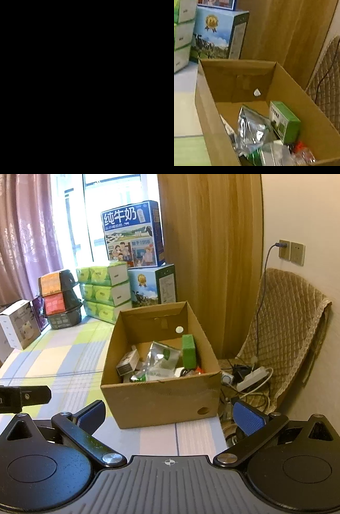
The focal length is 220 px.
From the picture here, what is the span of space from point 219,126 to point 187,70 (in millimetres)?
421

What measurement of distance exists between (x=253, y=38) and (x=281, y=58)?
7.32 inches

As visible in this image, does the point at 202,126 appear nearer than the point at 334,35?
Yes

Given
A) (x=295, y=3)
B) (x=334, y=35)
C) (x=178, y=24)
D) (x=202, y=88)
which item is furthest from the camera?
(x=334, y=35)

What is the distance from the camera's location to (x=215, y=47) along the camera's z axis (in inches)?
28.17

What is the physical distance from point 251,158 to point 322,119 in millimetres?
165

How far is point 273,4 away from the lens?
874mm

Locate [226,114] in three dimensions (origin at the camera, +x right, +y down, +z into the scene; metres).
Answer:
(-0.079, 0.080, 0.564)

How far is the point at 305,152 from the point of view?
41.8 cm

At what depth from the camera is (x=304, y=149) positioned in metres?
0.43

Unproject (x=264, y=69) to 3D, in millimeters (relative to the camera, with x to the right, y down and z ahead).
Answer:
(20, -37, 593)

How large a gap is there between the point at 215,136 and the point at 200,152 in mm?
97

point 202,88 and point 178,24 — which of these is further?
point 178,24

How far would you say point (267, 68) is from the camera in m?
0.59

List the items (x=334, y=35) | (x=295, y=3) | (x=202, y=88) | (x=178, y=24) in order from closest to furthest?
1. (x=202, y=88)
2. (x=178, y=24)
3. (x=295, y=3)
4. (x=334, y=35)

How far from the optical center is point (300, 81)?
3.822 ft

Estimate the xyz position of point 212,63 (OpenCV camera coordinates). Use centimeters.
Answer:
(-10.4, -4.9, 52.6)

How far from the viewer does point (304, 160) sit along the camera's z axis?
40.4cm

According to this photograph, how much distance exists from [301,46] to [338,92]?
284mm

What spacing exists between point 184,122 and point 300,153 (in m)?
0.28

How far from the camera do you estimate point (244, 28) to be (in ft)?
2.52

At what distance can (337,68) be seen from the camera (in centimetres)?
93.0
